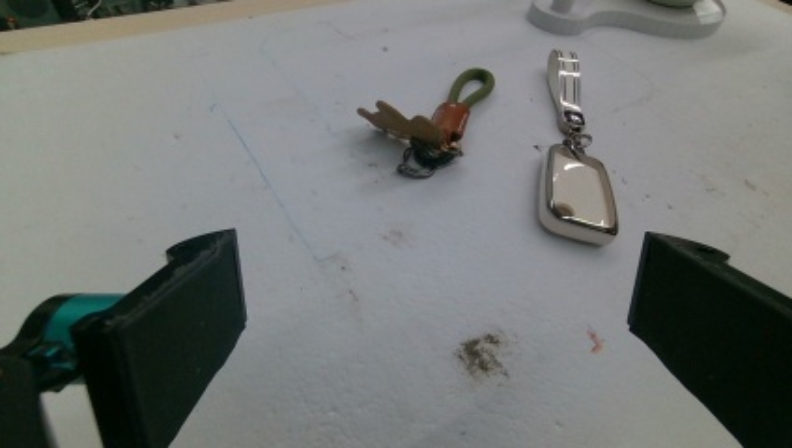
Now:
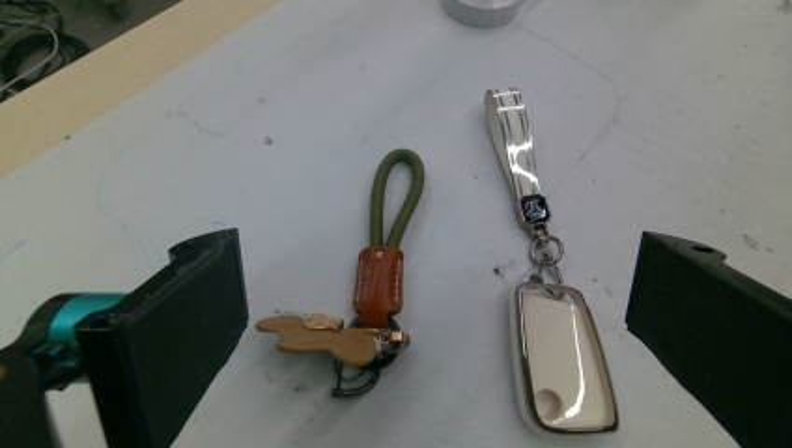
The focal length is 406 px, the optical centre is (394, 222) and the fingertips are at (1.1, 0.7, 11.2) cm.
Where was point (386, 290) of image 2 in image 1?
[453, 122]
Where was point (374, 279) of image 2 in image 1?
[446, 115]
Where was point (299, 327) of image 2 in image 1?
[388, 115]
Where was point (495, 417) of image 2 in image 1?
[518, 219]
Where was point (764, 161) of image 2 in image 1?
[770, 147]
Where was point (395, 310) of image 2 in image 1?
[457, 134]
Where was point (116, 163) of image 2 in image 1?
[278, 35]
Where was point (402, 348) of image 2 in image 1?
[457, 153]
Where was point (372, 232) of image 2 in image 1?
[449, 99]
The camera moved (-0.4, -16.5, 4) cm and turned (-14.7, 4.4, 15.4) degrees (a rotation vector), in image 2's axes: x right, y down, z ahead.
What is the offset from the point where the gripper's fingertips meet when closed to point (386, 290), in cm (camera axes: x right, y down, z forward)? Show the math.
Match in image 1: (453, 122)
Lens distortion: small
Corrected for the turn = (453, 122) rotated by (14.7, -4.4, -15.4) degrees = (380, -6)
Shift in y = -6 - 290 = -296 px
Pixels from centre = -6 - 222 = -228 px
Depth = (focal length · move down - pixels from centre · move ahead) / shift = (406 · (-16.5) - (-228) · 4) / (-296) = (-6699 - (-912)) / (-296) = -5787 / (-296) = 19.6 cm
Right of the camera = (x - centre x) · depth / focal length = (386 - 394) · 19.6 / 406 = -0.4 cm
Down from the camera = (y - centre y) · depth / focal length = (290 - 222) · 19.6 / 406 = 3.3 cm
From the fingertips = (right, down, depth) - fingertips = (-0.4, 3.3, 19.6) - (1.1, 0.7, 11.2) = (-1.5, 2.6, 8.4) cm
Between the fingers? no
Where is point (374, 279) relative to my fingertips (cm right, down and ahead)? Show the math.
Match in image 1: (446, 115)
Lens distortion: small
Corrected for the turn = (446, 115) rotated by (14.7, -4.4, -15.4) degrees = (370, -13)
Shift in y = -13 - 279 = -292 px
Pixels from centre = -13 - 222 = -235 px
Depth = (focal length · move down - pixels from centre · move ahead) / shift = (406 · (-16.5) - (-235) · 4) / (-292) = (-6699 - (-940)) / (-292) = -5759 / (-292) = 19.7 cm
Right of the camera = (x - centre x) · depth / focal length = (374 - 394) · 19.7 / 406 = -1.0 cm
Down from the camera = (y - centre y) · depth / focal length = (279 - 222) · 19.7 / 406 = 2.8 cm
From the fingertips = (right, down, depth) - fingertips = (-1.0, 2.8, 19.7) - (1.1, 0.7, 11.2) = (-2.1, 2.1, 8.5) cm
Between the fingers? no
